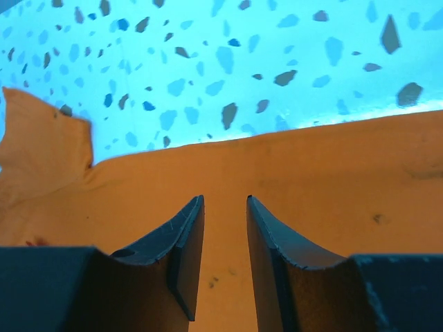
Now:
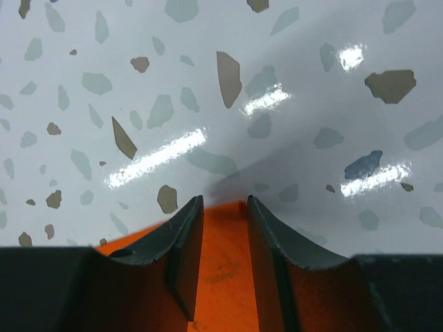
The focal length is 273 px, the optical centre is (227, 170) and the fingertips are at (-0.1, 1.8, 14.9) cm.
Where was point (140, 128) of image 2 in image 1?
[414, 28]
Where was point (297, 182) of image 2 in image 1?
out of view
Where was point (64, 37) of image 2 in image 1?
out of view
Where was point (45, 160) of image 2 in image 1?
[295, 42]
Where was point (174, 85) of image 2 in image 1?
out of view
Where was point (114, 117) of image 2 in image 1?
[392, 15]
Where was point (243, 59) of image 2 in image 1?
out of view
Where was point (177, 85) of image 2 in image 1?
out of view
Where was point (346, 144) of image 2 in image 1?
out of view
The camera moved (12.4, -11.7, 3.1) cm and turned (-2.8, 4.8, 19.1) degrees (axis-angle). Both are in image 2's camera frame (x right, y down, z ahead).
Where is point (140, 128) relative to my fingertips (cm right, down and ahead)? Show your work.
In image 1: (414, 28)
Lens distortion: small
Corrected for the turn = (414, 28) rotated by (2.8, -4.8, -19.1) degrees = (331, -32)
Parallax in x = 331 - 140 = 191 px
Pixels from centre = 331 - 227 = 104 px
Depth = (focal length * move right - pixels from centre * move ahead) / parallax = (273 * 12.4 - 104 * 3.1) / 191 = (3385.2 - 322.4) / 191 = 3062.8 / 191 = 16.0 cm
Right of the camera = (x - centre x) * depth / focal length = (140 - 227) * 16.0 / 273 = -5.1 cm
Down from the camera = (y - centre y) * depth / focal length = (128 - 170) * 16.0 / 273 = -2.5 cm
From the fingertips = (right, down, depth) - fingertips = (-5.1, -2.5, 16.0) - (-0.1, 1.8, 14.9) = (-5.0, -4.3, 1.1) cm
If I closed now, would that point be between the fingertips? no
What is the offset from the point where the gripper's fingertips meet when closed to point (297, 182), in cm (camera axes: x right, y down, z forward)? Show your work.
In image 1: out of view, so can't triangulate
Estimated depth: about 14.3 cm
Right of the camera = (x - centre x) * depth / focal length = (297 - 227) * 14.3 / 273 = 3.7 cm
Down from the camera = (y - centre y) * depth / focal length = (182 - 170) * 14.3 / 273 = 0.6 cm
From the fingertips = (right, down, depth) - fingertips = (3.7, 0.6, 14.3) - (-0.1, 1.8, 14.9) = (3.8, -1.2, -0.6) cm
If I closed now, would that point be between the fingertips? maybe
